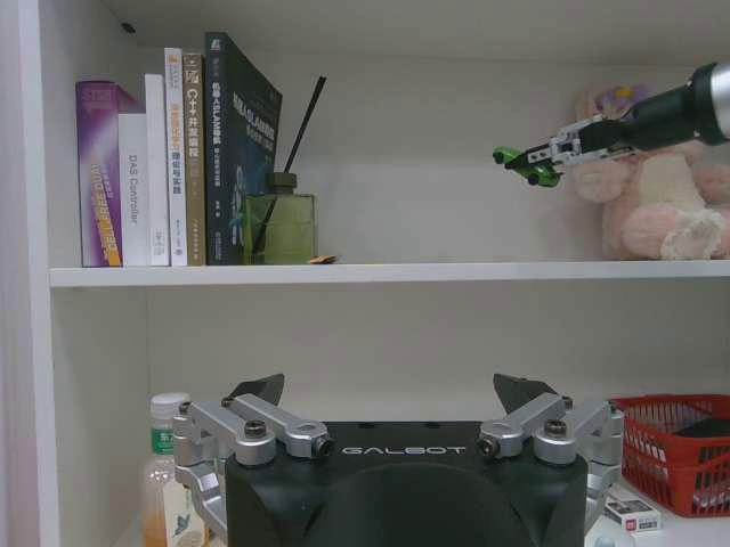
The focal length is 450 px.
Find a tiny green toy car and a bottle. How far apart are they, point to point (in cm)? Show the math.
Tiny green toy car: pixel (541, 176), depth ≈ 49.4 cm
Bottle: pixel (280, 215), depth ≈ 56.5 cm
Difference in the image plane ≈ 30.4 cm
Depth difference = 56.5 - 49.4 = 7.1 cm
Distance = √(difference in the image plane² + depth difference²) = √(30.4² + 7.1²) = 31.2 cm
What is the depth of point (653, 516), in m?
0.568
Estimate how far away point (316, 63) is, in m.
0.680
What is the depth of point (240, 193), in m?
0.543
